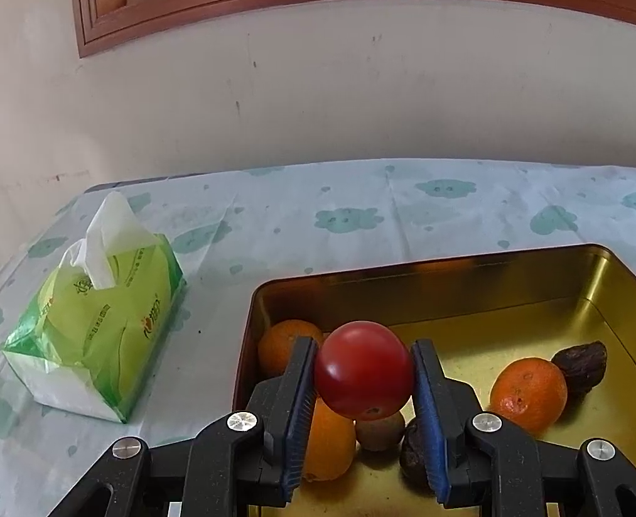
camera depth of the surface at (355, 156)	0.611m.
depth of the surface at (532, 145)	0.533m.
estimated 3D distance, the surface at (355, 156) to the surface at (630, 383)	0.520m.
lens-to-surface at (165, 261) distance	0.272m.
